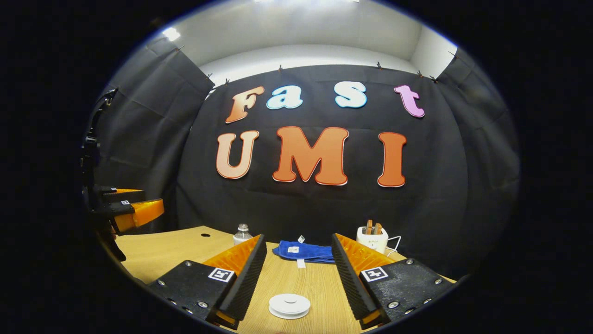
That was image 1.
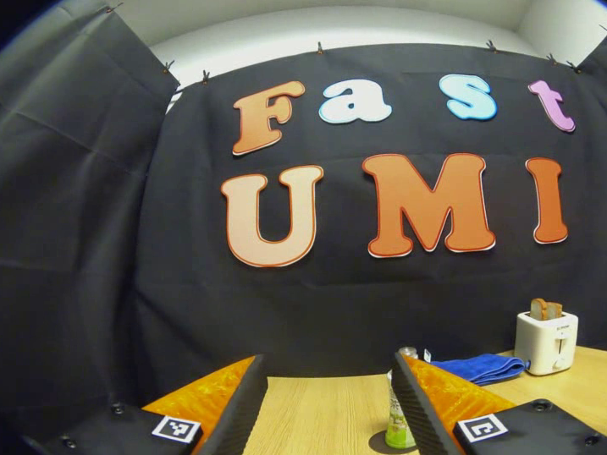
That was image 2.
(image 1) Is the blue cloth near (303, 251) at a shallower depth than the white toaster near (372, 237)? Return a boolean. false
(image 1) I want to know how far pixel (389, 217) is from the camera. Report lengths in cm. 55.3 cm
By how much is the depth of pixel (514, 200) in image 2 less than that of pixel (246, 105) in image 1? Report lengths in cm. 26.7 cm
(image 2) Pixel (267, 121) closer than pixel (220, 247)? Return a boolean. false
